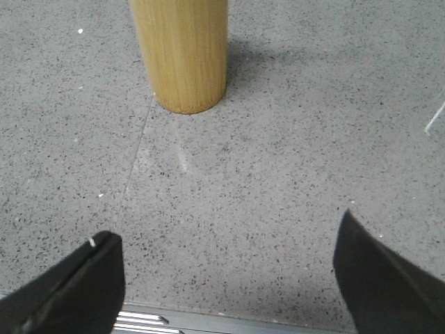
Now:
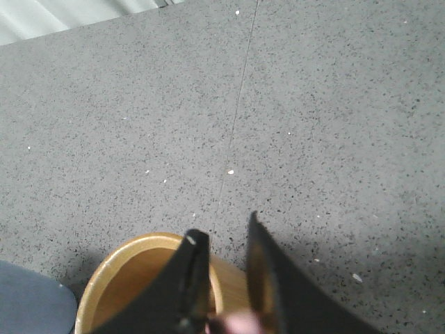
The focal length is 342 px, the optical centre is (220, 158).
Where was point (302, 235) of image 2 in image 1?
[237, 38]
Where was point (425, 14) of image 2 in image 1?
out of view
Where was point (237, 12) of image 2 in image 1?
out of view
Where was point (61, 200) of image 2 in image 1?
[11, 12]
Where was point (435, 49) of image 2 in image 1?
out of view
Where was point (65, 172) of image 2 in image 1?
out of view
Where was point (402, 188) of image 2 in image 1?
[300, 18]
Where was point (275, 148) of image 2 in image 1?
out of view
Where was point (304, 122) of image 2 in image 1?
out of view
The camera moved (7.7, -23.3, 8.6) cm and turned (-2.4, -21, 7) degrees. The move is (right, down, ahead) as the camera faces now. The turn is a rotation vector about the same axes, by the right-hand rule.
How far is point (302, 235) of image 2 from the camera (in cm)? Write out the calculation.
In image 1: (237, 38)
Lens distortion: small
Without the rotation = (237, 38) rotated by (2.4, 21, -7) degrees = (354, 1)
Shift in y = 1 - 235 = -234 px
Pixels from centre = 1 - 158 = -157 px
Depth = (focal length * move down - pixels from centre * move ahead) / shift = (342 * (-23.3) - (-157) * 8.6) / (-234) = (-7968.6 - (-1350.2)) / (-234) = -6618.4 / (-234) = 28.3 cm
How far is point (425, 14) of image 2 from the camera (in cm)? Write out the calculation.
In image 1: out of view, so can't triangulate
Depth ≈ 33.7 cm
